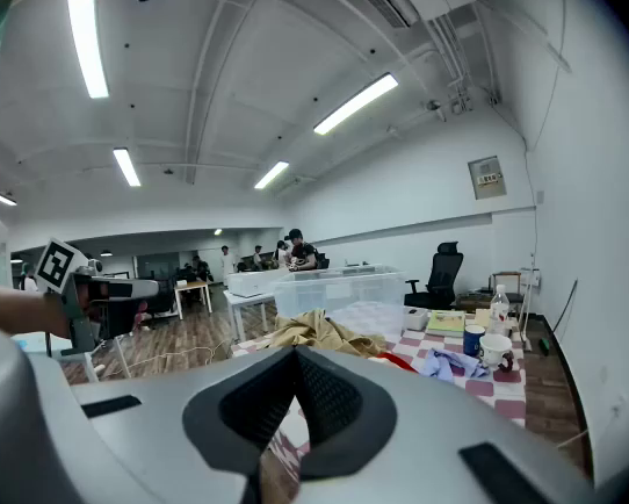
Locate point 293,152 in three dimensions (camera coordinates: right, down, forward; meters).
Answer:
(-0.412, -2.054, 3.346)

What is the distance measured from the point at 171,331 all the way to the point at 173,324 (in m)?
0.43

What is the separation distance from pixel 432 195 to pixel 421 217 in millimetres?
391

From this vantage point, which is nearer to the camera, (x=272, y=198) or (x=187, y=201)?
(x=187, y=201)

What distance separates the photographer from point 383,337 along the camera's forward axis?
2.090 ft

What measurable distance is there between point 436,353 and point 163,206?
519.5cm

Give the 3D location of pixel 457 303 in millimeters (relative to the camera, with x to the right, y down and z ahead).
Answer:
(2146, 733, 2183)

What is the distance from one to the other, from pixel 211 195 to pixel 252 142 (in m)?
2.00

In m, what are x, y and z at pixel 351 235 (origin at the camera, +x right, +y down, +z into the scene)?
(0.813, -0.374, 3.868)

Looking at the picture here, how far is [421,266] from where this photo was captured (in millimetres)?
2822

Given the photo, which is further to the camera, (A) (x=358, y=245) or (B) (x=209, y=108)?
(A) (x=358, y=245)

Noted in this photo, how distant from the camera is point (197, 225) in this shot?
387.5 cm

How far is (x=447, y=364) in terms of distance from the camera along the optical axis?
0.42 meters

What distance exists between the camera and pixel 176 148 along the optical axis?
2.56 m

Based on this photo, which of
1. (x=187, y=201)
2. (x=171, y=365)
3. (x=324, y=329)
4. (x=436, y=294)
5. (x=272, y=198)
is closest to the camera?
(x=324, y=329)

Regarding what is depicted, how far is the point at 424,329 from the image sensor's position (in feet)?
2.35

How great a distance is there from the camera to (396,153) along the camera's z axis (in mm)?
2830

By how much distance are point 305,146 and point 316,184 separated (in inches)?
50.58

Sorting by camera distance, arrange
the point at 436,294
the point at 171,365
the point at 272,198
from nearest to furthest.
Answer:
the point at 171,365, the point at 436,294, the point at 272,198

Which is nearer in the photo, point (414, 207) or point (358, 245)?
point (414, 207)

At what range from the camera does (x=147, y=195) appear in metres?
3.07

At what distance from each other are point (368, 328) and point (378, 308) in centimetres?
10.1

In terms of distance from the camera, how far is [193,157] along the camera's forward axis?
113.81 inches
